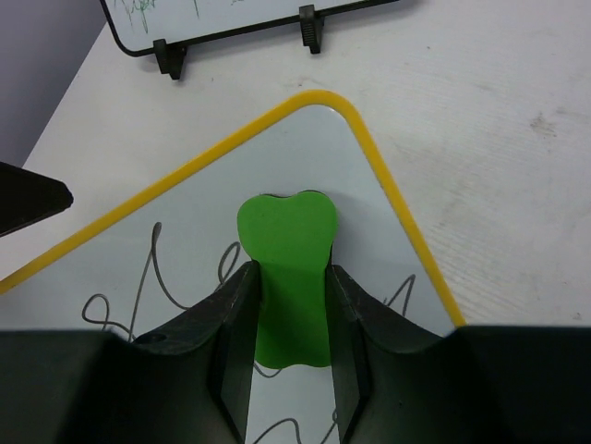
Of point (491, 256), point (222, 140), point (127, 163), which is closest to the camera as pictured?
point (491, 256)

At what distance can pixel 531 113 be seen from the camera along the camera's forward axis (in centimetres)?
25.8

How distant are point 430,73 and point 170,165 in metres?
0.25

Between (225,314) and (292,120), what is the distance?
0.09 metres

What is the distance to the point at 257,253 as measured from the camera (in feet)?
0.47

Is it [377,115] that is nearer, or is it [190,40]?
[377,115]

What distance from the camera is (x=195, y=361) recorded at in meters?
0.05

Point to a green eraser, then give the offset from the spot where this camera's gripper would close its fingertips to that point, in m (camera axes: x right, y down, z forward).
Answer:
(286,222), offset (0.000, -0.018, -0.008)

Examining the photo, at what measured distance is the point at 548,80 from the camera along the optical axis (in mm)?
259

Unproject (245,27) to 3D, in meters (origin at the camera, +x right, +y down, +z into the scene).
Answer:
(-0.045, -0.178, 0.332)

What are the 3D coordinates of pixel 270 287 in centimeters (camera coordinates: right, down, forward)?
(-0.9, 2.6, 14.2)

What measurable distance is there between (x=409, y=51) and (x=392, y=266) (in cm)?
21.4

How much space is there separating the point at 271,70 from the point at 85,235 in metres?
0.24

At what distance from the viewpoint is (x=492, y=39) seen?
0.918 feet

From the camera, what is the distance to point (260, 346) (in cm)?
14.4

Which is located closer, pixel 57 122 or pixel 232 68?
pixel 232 68

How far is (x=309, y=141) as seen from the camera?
152 millimetres

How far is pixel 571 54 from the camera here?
259 millimetres
